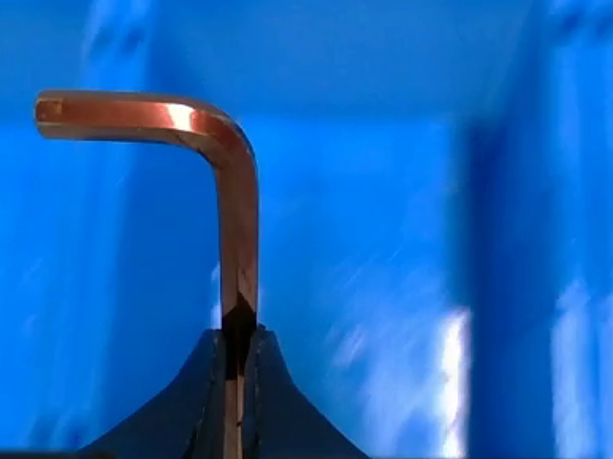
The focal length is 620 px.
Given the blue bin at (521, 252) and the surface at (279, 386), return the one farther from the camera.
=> That's the blue bin at (521, 252).
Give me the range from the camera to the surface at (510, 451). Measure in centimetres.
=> Looks like 22.0 cm.
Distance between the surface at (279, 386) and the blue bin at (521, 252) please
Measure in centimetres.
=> ~14.8 cm
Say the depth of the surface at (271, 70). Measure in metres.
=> Maybe 0.271 m.
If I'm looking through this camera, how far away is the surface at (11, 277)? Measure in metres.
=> The surface at (11, 277) sits about 0.309 m away.
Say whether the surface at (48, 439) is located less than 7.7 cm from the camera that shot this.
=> No
